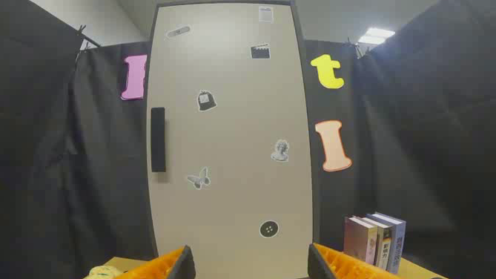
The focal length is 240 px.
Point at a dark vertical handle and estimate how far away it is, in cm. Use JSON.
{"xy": [157, 139], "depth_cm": 47.1}
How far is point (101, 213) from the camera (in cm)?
108.6
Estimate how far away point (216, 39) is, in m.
0.513
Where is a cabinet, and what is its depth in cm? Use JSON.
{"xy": [232, 151], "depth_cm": 49.2}
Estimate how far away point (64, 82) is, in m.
1.115
